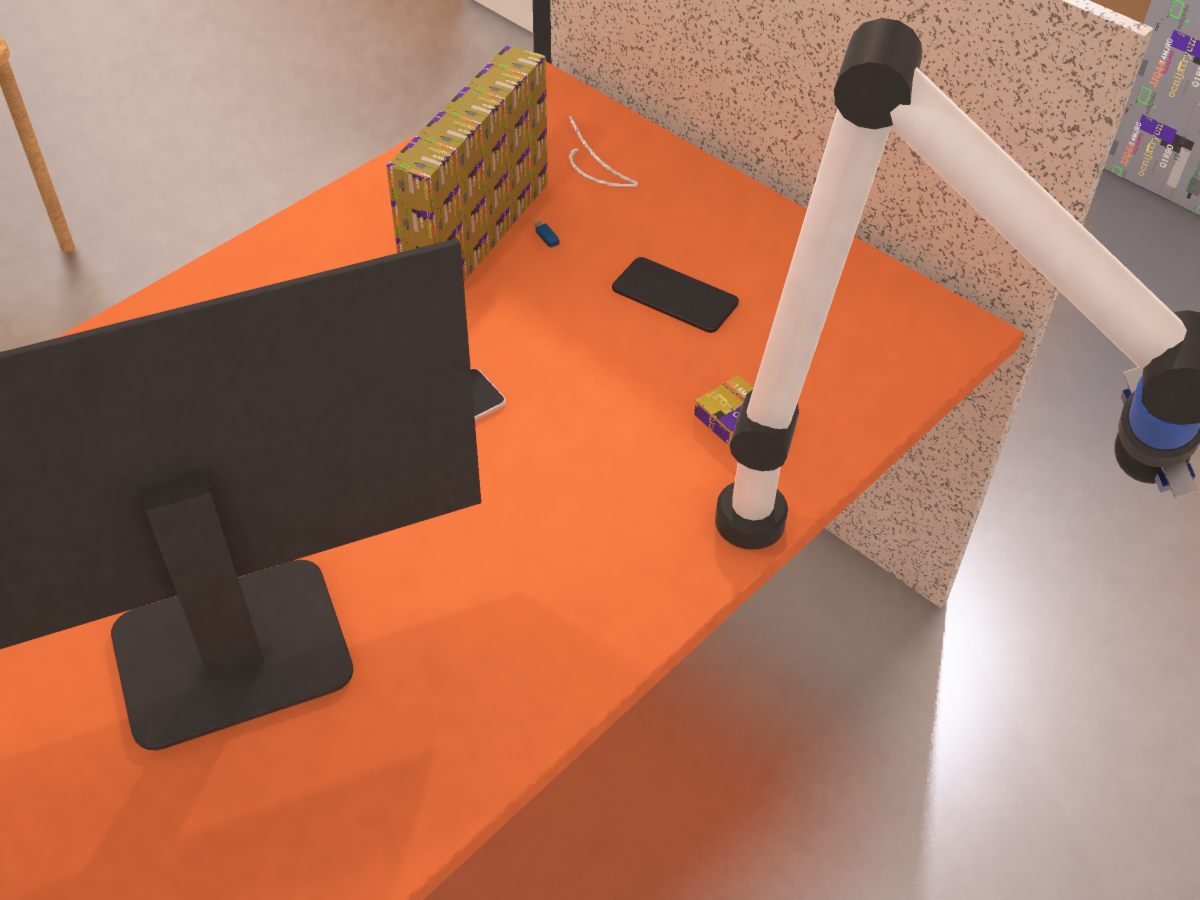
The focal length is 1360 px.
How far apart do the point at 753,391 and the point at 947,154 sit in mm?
373

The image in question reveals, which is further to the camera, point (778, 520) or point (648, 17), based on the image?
point (648, 17)

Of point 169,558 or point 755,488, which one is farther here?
point 755,488

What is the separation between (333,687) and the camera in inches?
53.35

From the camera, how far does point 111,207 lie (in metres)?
2.827

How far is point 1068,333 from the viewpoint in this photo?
2.621 m

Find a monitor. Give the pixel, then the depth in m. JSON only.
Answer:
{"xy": [231, 478], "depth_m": 1.204}

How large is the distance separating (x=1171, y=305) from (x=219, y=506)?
209.2 cm

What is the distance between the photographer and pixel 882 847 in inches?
75.80

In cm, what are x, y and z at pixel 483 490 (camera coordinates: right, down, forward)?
(-13.1, 4.6, 153.6)

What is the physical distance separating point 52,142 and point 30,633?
79.93 inches

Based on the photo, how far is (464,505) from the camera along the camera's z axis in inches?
53.52

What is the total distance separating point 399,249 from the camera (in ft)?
5.532

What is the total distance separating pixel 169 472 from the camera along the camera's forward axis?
3.838 ft

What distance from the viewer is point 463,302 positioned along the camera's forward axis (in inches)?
45.71

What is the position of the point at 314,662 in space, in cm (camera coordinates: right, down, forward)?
(-28.8, 21.4, 137.3)

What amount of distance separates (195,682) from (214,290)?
59.3cm

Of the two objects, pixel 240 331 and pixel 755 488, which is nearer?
pixel 240 331

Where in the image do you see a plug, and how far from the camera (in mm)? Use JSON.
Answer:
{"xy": [546, 234], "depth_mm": 1814}
